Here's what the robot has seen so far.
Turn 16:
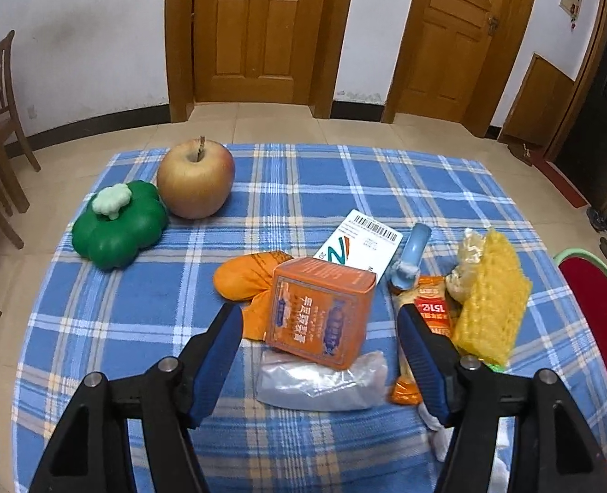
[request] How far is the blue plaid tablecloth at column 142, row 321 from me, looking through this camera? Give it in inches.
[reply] about 6.8 inches
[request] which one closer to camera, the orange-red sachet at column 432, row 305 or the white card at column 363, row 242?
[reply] the orange-red sachet
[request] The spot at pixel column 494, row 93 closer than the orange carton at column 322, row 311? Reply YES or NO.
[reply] NO
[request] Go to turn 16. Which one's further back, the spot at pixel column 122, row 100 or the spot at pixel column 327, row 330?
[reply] the spot at pixel column 122, row 100
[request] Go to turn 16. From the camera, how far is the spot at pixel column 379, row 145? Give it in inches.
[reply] about 59.0 inches
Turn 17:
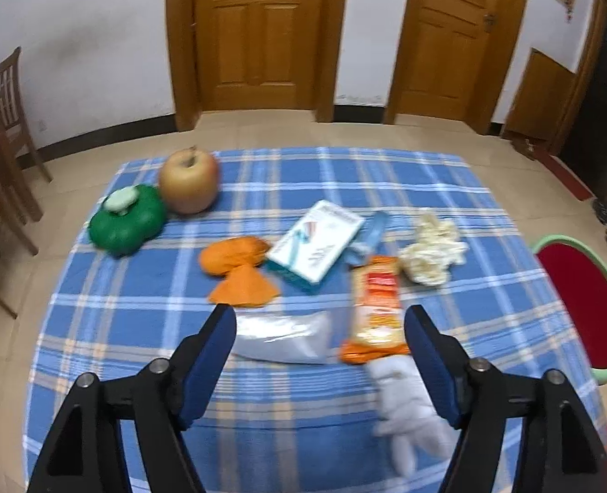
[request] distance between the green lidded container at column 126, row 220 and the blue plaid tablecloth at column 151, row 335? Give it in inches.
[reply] about 4.8 inches
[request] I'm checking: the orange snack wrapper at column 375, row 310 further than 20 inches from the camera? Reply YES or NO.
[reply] NO
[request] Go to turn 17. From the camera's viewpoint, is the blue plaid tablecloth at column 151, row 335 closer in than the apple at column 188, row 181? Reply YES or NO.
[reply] YES
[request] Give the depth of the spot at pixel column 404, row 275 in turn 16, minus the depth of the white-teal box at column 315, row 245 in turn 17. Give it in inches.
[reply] -1.8 inches
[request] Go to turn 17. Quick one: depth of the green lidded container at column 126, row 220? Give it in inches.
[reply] about 9.7 inches
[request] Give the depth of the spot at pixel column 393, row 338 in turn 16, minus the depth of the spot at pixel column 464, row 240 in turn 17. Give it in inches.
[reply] -3.7 inches
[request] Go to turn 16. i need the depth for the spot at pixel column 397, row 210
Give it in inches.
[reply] about 10.8 inches
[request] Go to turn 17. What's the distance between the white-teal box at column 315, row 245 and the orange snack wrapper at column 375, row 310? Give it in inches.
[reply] about 3.0 inches
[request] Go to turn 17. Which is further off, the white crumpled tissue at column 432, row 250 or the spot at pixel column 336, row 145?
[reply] the spot at pixel column 336, row 145
